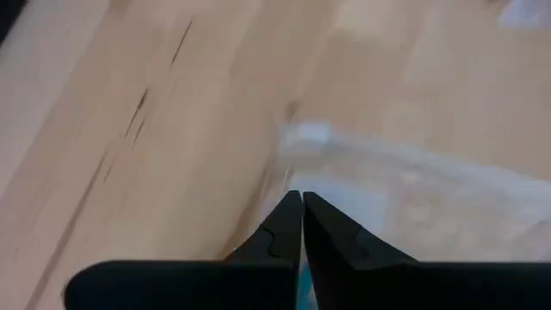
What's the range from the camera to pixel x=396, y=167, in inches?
5.2 in
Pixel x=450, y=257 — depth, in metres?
0.122 m
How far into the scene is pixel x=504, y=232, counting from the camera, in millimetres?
122 mm
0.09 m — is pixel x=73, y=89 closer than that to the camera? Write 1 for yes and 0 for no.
0
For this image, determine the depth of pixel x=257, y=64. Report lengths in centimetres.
14.8 cm
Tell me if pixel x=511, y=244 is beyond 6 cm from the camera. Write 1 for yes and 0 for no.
1
